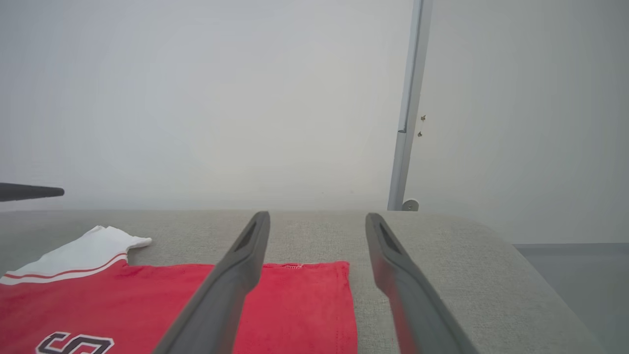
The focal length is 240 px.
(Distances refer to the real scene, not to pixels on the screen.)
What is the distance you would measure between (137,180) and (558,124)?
3.404 feet

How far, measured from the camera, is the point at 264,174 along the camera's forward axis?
587mm

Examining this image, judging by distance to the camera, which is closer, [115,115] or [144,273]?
[144,273]

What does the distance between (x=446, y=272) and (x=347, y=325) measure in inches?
5.86

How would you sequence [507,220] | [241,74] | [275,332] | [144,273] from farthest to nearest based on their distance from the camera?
[507,220], [241,74], [144,273], [275,332]

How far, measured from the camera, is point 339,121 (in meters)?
0.527

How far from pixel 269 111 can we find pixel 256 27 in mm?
155

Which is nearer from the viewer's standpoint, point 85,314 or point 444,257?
point 85,314

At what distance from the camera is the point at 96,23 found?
444 millimetres

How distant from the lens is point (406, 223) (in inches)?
15.66

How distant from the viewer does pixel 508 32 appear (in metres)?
0.482

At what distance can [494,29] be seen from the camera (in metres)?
0.479

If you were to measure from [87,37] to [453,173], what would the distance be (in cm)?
86.8

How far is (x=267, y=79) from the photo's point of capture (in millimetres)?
489

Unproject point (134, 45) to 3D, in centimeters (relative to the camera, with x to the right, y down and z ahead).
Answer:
(-34.8, -25.8, 46.2)

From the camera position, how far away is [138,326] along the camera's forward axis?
0.238 m

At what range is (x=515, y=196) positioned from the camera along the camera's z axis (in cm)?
66.0

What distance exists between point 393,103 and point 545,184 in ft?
1.670

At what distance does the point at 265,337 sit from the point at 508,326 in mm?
243

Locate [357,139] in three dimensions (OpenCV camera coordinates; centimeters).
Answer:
(9.9, -8.5, 54.4)

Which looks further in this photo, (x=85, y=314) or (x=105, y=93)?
(x=105, y=93)

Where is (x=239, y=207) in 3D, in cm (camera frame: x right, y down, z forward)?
(-19.0, 7.5, 62.7)

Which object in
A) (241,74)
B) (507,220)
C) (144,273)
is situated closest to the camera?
(144,273)
